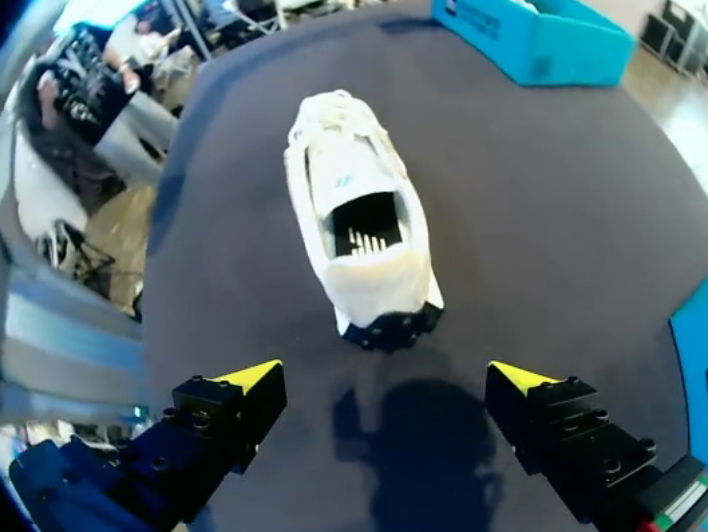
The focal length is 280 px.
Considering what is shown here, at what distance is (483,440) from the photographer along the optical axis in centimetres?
18.9

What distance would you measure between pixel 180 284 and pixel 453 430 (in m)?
0.346

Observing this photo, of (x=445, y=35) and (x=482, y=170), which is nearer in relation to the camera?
(x=482, y=170)

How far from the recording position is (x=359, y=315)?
16.5 centimetres

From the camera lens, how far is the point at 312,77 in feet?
1.403

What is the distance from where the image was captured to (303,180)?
0.202 m

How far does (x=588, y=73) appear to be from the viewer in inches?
11.13

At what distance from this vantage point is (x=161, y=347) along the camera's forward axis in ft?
0.940

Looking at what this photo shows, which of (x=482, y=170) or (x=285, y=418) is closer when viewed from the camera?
(x=285, y=418)

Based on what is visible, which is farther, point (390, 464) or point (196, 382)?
point (390, 464)

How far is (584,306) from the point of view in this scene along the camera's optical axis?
0.206 meters

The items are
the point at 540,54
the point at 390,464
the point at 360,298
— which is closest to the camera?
the point at 360,298

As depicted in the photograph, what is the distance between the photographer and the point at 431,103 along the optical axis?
34.0 centimetres

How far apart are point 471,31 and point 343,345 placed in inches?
22.81

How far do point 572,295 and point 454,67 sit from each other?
0.405 meters

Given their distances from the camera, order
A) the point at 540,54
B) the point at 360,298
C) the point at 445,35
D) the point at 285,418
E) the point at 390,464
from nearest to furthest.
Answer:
the point at 360,298 → the point at 390,464 → the point at 285,418 → the point at 540,54 → the point at 445,35

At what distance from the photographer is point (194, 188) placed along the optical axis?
0.376 m

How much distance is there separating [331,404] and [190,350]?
177 millimetres

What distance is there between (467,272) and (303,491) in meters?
0.263

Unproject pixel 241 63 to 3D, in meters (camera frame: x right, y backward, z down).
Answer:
(-0.307, -0.545, -0.511)

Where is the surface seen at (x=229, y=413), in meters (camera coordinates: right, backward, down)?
(-0.040, -0.073, 0.045)

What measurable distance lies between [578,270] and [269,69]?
0.659 metres

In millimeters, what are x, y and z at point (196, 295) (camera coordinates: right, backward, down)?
(-192, -301, 35)
